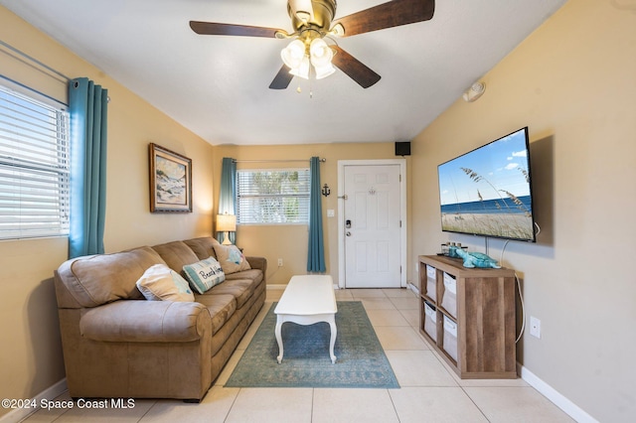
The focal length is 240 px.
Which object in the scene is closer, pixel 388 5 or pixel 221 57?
pixel 388 5

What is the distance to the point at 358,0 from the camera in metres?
1.33

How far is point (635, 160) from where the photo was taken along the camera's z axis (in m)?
1.10

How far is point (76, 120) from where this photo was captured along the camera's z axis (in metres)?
1.67

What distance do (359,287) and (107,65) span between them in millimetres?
3843

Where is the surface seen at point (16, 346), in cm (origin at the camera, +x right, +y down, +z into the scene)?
(-173, 77, 139)

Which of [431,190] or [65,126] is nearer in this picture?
[65,126]

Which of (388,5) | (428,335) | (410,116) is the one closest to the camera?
(388,5)

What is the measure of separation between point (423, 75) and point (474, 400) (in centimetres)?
238

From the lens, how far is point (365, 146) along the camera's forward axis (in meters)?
3.89

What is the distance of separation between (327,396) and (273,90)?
242 centimetres

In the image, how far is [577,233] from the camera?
1348 mm

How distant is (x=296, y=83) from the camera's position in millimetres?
2141

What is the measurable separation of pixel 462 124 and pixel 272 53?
74.5 inches

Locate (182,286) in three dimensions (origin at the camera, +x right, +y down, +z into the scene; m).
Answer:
(-1.02, 0.57, 1.83)

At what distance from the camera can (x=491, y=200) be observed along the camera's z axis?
5.76ft

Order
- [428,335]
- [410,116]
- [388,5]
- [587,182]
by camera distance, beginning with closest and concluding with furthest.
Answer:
[388,5] < [587,182] < [428,335] < [410,116]

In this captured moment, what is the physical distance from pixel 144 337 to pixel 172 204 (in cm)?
172

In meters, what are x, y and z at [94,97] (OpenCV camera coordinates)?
(-1.63, -0.83, 1.78)

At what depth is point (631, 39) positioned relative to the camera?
1.11 meters

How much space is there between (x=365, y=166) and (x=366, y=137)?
1.53ft

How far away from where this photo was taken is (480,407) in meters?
1.49

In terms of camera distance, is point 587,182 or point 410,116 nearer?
point 587,182
